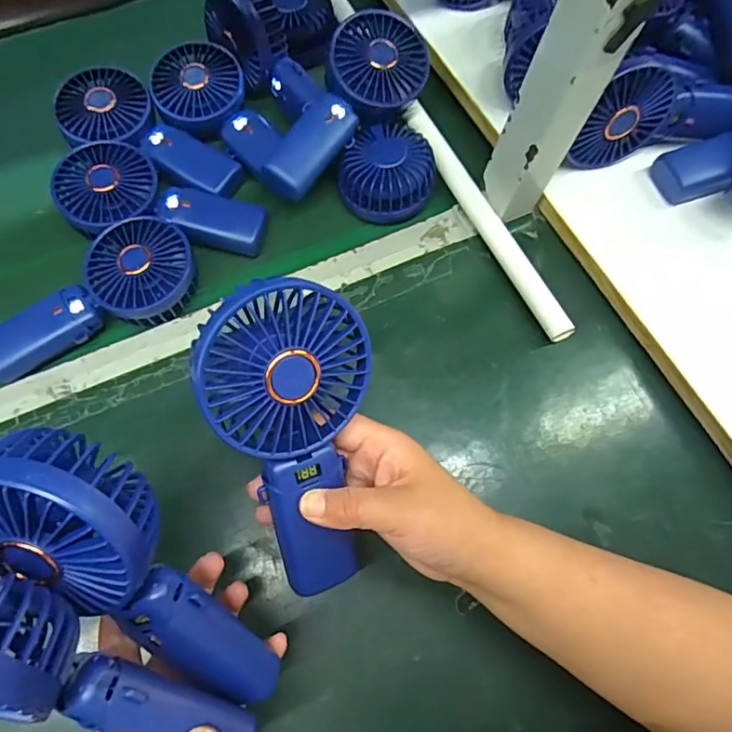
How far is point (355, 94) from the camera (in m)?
0.45
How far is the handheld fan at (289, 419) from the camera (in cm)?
27.8
